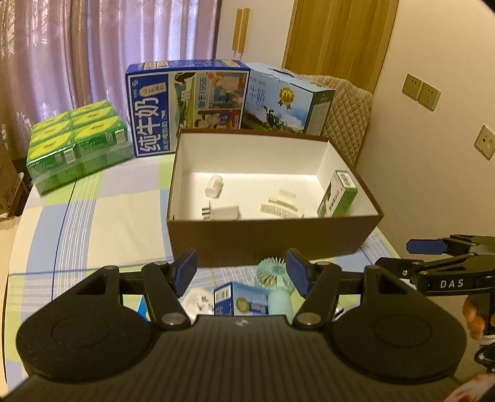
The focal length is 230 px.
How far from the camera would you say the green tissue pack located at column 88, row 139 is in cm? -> 42.0
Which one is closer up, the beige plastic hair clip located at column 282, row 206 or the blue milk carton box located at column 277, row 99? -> beige plastic hair clip
